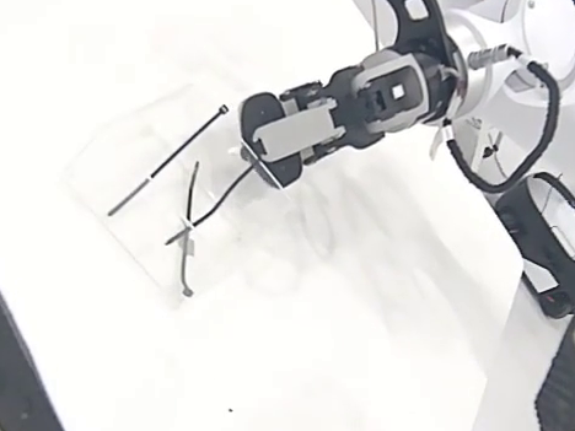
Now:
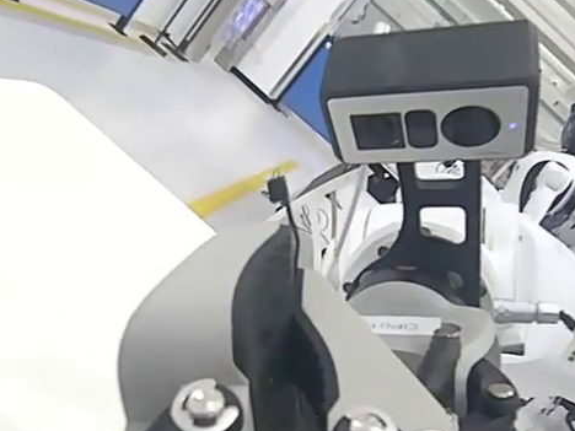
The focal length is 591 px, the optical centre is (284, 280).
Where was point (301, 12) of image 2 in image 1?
out of view
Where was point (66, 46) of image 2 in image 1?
out of view
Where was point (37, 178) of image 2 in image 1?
out of view
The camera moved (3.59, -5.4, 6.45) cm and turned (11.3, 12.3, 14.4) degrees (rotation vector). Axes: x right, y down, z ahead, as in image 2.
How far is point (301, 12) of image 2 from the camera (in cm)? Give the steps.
In image 1: out of view, so can't triangulate
Estimated depth ~ 470.3 cm
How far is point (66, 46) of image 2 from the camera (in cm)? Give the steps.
In image 1: out of view, so can't triangulate
Estimated depth ~ 312.5 cm
